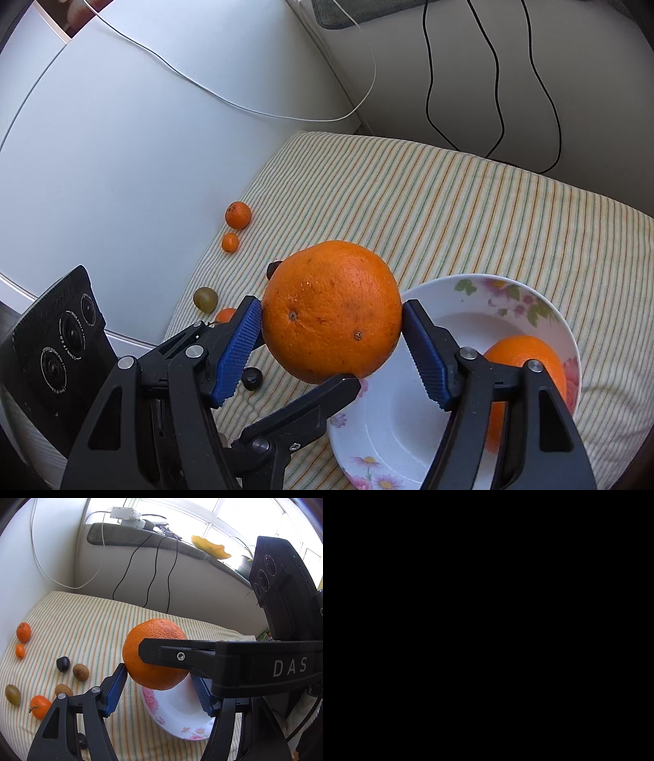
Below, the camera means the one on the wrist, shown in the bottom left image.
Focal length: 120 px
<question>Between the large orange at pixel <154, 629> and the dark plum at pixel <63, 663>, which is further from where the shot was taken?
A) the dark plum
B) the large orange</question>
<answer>A)</answer>
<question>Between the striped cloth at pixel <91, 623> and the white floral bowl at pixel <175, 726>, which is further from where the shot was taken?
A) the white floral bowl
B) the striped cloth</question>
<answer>B)</answer>
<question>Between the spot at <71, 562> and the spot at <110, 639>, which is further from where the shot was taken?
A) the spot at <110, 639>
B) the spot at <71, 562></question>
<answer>B)</answer>
